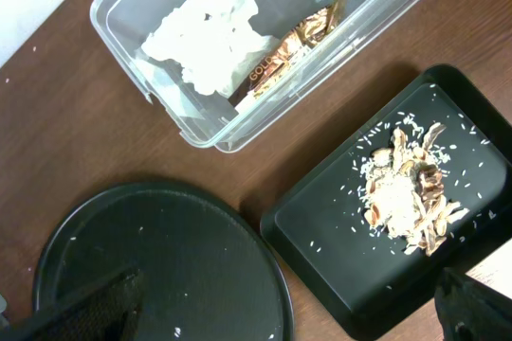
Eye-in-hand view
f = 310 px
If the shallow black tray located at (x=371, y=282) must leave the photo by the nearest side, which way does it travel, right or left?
right
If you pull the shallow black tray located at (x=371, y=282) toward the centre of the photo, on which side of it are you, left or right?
left
